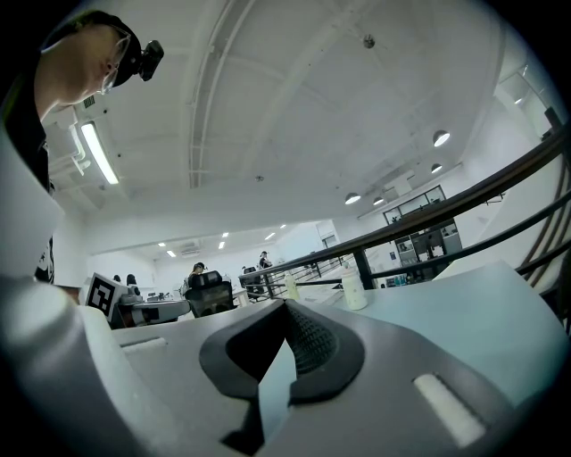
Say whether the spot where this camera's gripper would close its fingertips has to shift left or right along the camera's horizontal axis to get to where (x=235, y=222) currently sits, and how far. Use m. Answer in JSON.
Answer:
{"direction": "left", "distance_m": 1.339}

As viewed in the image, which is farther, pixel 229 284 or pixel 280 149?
pixel 280 149

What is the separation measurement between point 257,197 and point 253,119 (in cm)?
209.3

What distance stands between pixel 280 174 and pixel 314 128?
162.7cm

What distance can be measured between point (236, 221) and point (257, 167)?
1.564 meters

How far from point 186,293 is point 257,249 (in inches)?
243.64

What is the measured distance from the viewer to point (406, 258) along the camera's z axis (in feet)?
18.310

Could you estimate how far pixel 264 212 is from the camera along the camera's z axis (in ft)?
13.068

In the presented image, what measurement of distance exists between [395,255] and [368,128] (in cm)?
636.3

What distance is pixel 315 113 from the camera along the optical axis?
2.261 meters

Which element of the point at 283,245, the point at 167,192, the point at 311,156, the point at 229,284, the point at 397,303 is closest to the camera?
the point at 397,303

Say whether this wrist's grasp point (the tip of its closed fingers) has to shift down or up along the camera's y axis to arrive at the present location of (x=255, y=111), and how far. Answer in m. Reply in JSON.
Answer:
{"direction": "up", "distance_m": 2.243}

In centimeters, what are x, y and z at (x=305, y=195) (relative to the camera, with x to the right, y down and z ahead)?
(72.8, -129.6, 474.6)

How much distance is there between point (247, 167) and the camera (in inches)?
125.90

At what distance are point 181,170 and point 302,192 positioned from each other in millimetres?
3684

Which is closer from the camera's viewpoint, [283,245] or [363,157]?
[363,157]

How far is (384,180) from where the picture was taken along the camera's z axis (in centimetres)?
522.7

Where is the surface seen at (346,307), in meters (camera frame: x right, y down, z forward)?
(0.268, 0.331, 0.517)

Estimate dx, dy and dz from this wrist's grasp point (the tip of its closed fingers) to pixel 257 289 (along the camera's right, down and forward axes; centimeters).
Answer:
(-78.8, 159.2, 352.8)

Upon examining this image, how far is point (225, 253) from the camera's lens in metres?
6.951

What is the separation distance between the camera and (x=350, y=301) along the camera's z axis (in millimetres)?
473

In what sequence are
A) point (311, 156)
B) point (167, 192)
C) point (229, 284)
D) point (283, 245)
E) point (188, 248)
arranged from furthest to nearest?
point (283, 245) > point (188, 248) > point (311, 156) > point (167, 192) > point (229, 284)

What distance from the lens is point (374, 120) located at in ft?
8.148

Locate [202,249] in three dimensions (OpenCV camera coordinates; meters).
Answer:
(-4.323, 0.915, 6.348)

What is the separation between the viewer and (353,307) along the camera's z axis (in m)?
0.459

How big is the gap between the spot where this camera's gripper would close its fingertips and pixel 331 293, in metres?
0.688

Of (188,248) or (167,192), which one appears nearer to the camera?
(167,192)
